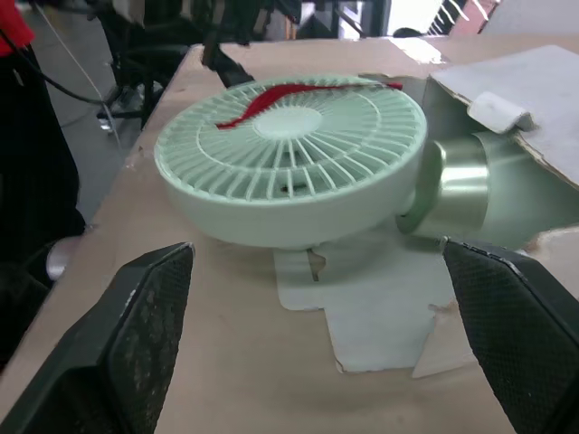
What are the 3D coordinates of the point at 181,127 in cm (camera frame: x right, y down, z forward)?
(-5.9, -5.0, 19.9)

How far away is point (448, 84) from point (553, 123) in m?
0.063

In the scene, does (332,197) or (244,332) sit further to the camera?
(244,332)

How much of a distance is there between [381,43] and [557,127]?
0.504 m

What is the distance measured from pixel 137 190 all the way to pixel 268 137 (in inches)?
5.32

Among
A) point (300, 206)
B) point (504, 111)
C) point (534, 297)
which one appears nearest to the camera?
point (534, 297)

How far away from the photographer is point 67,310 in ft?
0.605

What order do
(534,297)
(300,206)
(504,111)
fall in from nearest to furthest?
1. (534,297)
2. (300,206)
3. (504,111)

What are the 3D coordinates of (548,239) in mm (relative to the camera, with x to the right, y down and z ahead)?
(75, 6, 101)

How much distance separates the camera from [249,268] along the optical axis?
8.05 inches

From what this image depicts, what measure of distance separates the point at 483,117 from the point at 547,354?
5.60 inches

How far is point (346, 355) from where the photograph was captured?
0.162m

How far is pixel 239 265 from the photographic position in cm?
20.6

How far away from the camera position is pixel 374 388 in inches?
5.91

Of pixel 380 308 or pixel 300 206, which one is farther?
pixel 380 308

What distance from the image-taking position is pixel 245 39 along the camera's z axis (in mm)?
280

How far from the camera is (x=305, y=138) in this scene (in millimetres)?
173

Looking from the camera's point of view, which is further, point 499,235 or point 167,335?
point 499,235

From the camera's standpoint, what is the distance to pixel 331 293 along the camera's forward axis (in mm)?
190

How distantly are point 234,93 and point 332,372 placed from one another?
0.569 ft

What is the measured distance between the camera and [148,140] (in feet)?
1.072

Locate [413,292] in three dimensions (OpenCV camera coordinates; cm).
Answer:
(6.7, 4.0, 18.9)
